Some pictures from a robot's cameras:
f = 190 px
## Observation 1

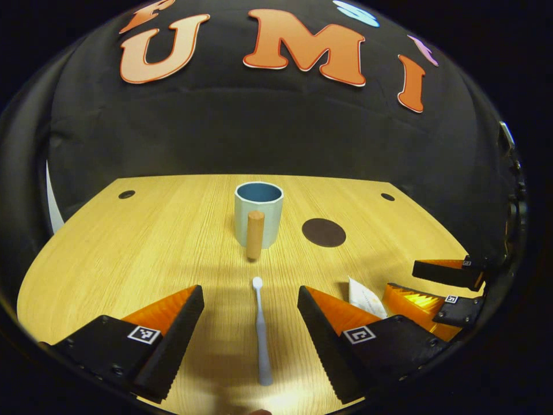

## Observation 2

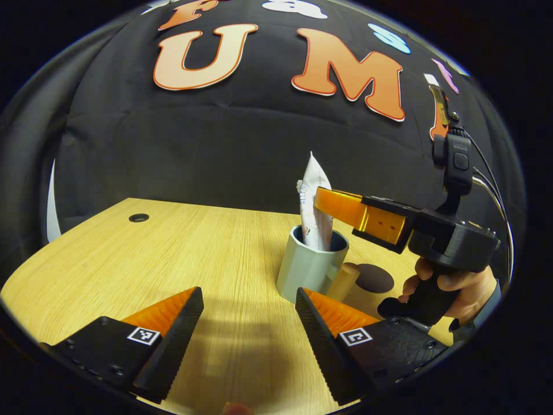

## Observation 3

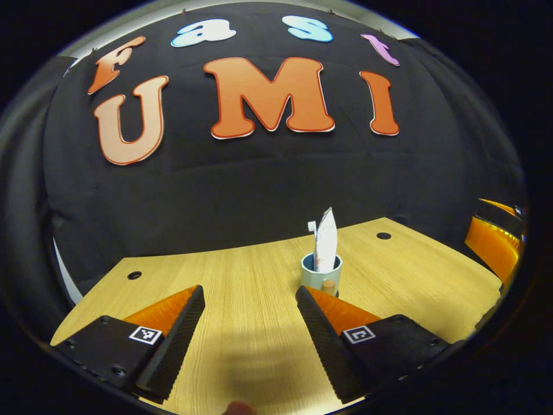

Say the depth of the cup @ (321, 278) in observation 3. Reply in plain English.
12.8 in.
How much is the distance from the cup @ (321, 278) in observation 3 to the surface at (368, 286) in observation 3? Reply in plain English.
They're about 7.0 in apart.
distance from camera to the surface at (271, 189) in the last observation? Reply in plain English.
Roughly 21.7 in from the viewpoint.
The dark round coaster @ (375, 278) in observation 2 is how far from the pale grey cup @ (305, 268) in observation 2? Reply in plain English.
About 7.8 in.
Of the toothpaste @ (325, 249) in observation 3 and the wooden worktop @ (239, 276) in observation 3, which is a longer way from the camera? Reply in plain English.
I'd go with the wooden worktop.
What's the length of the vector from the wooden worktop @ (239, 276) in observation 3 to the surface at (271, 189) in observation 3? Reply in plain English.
My estimate is 12.2 in.
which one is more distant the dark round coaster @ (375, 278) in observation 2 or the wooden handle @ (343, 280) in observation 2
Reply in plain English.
The dark round coaster is the farther one.
